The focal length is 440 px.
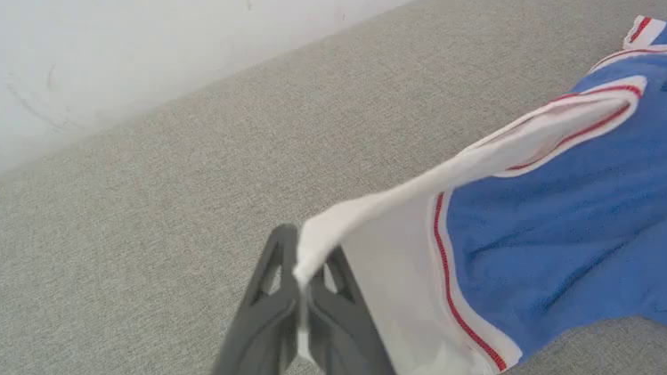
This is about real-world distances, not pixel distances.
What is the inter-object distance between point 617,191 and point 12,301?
0.35 m

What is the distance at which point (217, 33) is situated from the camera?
19.77 inches

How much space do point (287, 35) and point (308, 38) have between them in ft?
0.10

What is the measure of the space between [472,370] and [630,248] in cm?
10.4

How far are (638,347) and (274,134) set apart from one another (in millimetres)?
249

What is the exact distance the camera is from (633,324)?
8.44 inches

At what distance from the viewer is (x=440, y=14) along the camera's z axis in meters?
0.42

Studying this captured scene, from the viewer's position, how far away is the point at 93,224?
0.951 ft

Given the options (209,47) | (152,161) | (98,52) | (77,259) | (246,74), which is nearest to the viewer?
(77,259)

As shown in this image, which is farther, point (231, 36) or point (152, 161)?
point (231, 36)

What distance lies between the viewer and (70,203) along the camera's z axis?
307mm

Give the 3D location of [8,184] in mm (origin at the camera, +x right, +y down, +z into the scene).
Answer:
(-258, -2, 335)

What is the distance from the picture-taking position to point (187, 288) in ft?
0.81

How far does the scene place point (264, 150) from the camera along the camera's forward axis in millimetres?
317

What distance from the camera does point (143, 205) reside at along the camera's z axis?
11.66 inches

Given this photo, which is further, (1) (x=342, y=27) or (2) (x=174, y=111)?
(1) (x=342, y=27)

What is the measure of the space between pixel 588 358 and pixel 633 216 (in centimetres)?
8.5

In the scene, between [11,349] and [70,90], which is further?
[70,90]

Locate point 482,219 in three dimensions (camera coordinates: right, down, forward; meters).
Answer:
(0.079, 0.017, 0.240)

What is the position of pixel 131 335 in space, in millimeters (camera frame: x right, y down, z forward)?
(-108, 79, 232)

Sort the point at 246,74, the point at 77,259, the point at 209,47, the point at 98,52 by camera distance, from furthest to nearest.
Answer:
the point at 209,47 → the point at 98,52 → the point at 246,74 → the point at 77,259

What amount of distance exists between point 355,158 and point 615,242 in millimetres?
155

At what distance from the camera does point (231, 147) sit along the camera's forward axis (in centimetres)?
32.4
